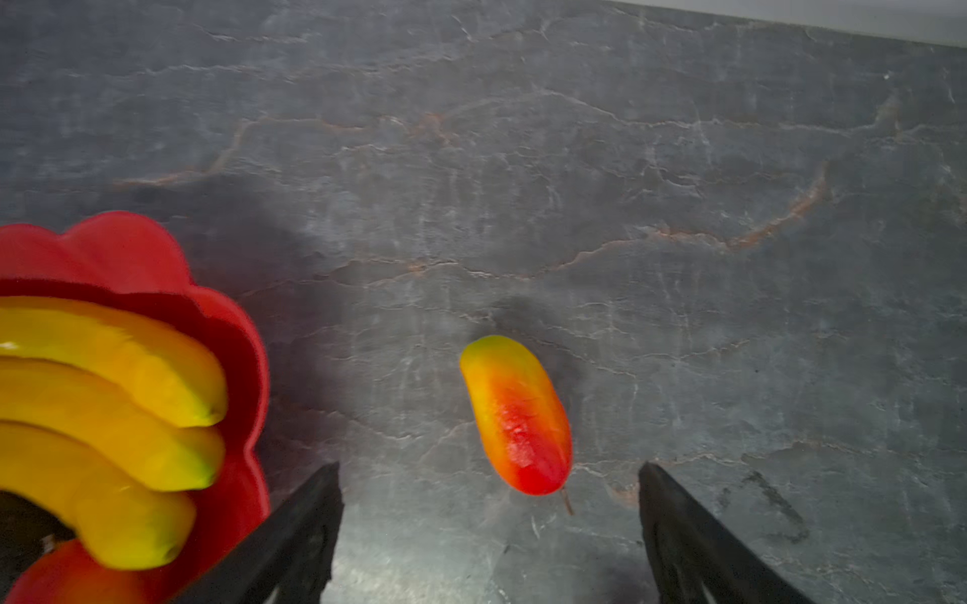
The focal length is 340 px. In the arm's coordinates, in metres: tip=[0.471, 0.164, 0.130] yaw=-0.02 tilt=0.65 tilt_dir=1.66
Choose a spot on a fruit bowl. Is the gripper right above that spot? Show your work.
Fruit bowl: pixel (116, 262)
Spot straight below the gripper: (495, 427)
Gap right in the picture ≈ -0.220 m
Gap up in the picture ≈ 0.084 m
Picture right, in the arm's axes = (cos(yaw), sin(yaw)) = (cos(-0.02), sin(-0.02)) = (1.000, -0.020)
Picture up, in the arm's axes = (-sin(yaw), cos(yaw)) = (0.020, 1.000)
Move = gap right × picture right + gap up × picture up = -0.220 × (1.000, -0.020) + 0.084 × (0.020, 1.000) = (-0.218, 0.088) m
Goal = tip + move = (0.471, 0.164) + (-0.218, 0.088) = (0.253, 0.252) m
Length of the move = √((-0.218)² + 0.088²) = 0.235 m
Lined up (within 0.02 m)? 0.235 ≥ 0.02, so no
